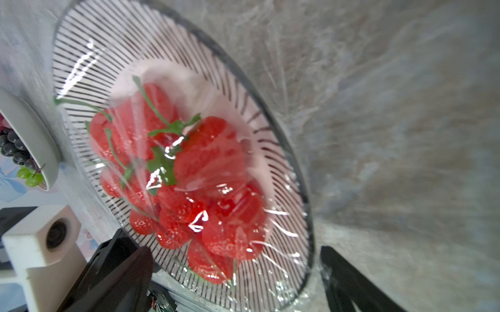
### How far must the end effector travel sideways and vertically to aim directly at the plastic wrap at x=165, y=93?
1.9 inches to the left / 2.8 inches up

### how far do the fingers have to go forward to get to the plastic wrap at x=165, y=93
2.1 inches

